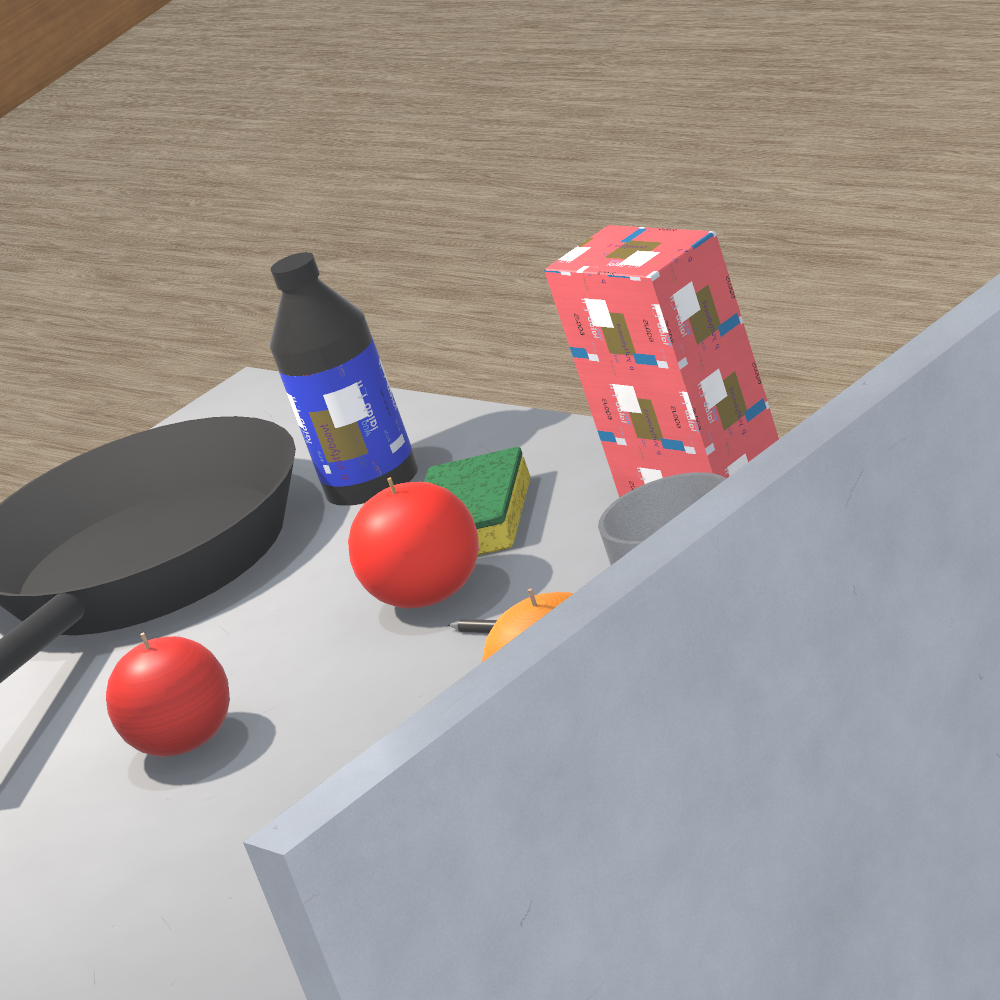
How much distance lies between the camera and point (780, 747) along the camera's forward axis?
111.9 cm

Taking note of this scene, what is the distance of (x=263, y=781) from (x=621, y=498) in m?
0.264

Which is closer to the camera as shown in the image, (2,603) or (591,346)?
(591,346)

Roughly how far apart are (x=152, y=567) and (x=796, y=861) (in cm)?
102.8

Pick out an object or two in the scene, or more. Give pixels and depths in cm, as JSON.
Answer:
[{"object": "pan", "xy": [139, 528], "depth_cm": 227.4}, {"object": "bottle", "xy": [337, 387], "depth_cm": 216.8}]

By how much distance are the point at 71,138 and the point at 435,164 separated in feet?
3.538

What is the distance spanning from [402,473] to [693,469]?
0.265 meters

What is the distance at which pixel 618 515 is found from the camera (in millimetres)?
1887

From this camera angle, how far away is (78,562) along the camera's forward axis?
2.254 metres

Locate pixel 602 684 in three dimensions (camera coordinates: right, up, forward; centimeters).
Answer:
(3.3, -6.0, 105.9)

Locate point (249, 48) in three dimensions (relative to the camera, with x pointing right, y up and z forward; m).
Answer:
(-0.488, 0.880, 6.396)

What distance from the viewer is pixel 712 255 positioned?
6.513 feet

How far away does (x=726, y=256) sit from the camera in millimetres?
4657

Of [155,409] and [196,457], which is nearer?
[196,457]

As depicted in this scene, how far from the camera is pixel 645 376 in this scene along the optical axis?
2.002 meters

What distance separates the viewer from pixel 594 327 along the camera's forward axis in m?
2.012

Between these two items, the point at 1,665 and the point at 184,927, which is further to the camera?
the point at 1,665

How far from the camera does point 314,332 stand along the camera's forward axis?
84.92 inches
